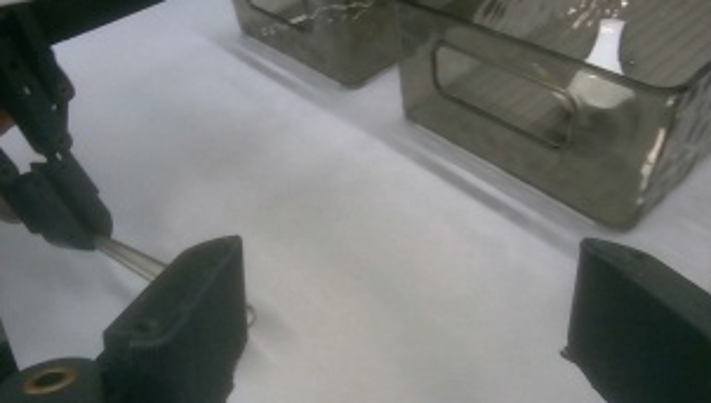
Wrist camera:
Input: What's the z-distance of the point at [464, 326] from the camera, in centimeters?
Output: 21.1 cm.
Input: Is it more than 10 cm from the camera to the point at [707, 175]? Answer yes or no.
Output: Yes.
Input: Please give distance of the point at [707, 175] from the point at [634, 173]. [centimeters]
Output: 7.3 cm.
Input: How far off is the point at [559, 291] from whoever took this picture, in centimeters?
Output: 21.7 cm.
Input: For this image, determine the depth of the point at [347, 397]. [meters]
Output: 0.196 m.
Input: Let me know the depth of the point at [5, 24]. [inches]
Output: 8.4 in.
